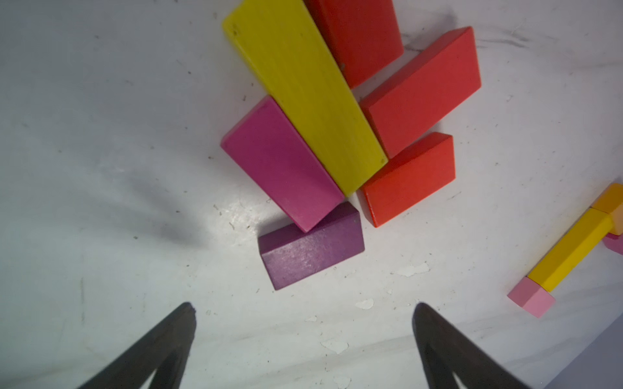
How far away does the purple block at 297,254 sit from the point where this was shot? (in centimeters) 12.1
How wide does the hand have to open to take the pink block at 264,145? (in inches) 1.1
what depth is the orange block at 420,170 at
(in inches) 4.9
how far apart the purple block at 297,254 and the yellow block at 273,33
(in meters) 0.096
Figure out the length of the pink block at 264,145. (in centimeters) 6.0
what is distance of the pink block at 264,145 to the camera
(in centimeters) 9.3
